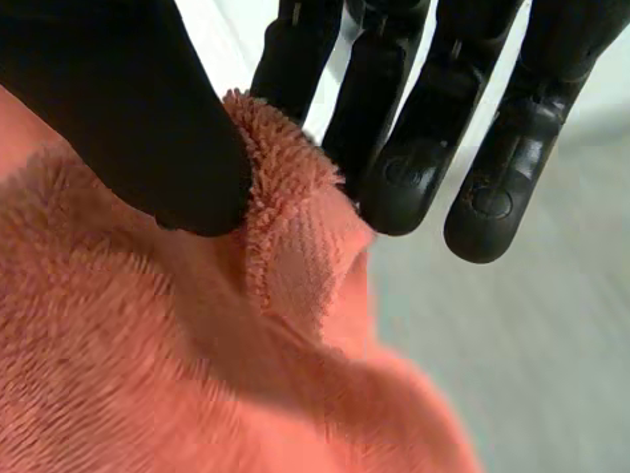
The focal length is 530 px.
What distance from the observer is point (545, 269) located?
721mm

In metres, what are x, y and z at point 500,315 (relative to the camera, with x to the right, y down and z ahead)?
(0.252, 0.107, 0.705)

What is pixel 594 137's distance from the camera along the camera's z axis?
823 mm

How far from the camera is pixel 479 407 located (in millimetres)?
643

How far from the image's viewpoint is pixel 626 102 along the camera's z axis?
834mm

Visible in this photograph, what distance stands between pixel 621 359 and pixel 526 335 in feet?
0.36

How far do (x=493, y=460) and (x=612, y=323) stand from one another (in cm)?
22.7

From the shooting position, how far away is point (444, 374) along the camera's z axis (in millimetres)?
684

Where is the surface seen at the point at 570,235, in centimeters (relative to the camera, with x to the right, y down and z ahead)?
(36.3, -0.1, 73.7)

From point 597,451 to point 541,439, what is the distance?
2.28 inches

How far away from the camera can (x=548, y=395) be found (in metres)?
0.62

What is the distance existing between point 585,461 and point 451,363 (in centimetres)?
18.9

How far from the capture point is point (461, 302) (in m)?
0.74

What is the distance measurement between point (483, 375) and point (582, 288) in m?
0.18

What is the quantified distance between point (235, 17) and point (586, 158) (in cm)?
56.2

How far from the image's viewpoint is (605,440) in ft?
1.88

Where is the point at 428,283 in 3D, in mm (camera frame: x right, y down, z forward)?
(169, 70, 776)

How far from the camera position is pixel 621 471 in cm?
55.1
